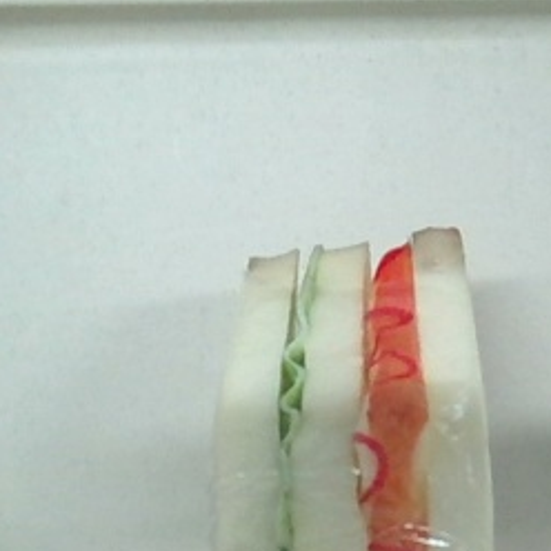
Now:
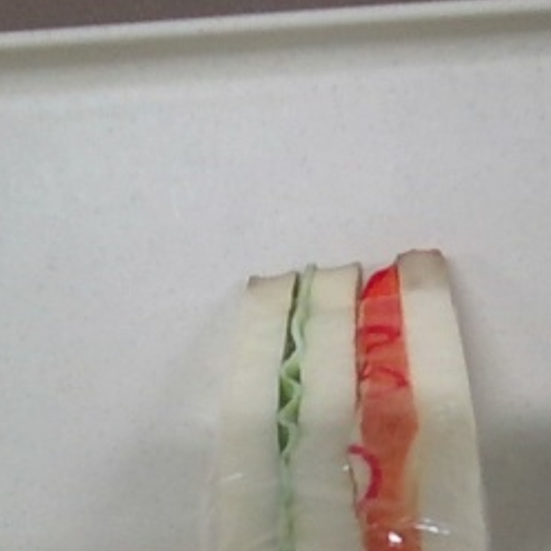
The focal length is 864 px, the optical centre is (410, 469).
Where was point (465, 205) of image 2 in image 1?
[429, 163]
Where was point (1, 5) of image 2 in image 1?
out of view
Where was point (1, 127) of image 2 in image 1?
[22, 75]
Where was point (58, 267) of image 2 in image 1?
[71, 202]
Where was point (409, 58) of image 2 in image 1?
[385, 33]
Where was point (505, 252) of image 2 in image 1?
[462, 205]
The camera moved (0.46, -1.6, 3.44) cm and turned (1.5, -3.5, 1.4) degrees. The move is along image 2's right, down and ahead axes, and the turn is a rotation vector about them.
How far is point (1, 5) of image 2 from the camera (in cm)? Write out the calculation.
Match in image 1: out of view, so can't triangulate
Depth by eye ≈ 19.6 cm
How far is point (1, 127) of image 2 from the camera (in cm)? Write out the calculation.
Match in image 1: (22, 75)
Lens distortion: small
With the camera's turn undone = (22, 75) rotated by (-1.5, 3.5, -1.4) degrees = (79, 120)
Shift in x = 79 - 1 = 78 px
Pixels from centre = 79 - 410 = -331 px
Depth = (focal length × move right - pixels from centre × move ahead) / shift = (864 × 0.46 - (-331) × 3.44) / 78 = (397.44 - (-1138.64)) / 78 = 1536.08 / 78 = 19.7 cm
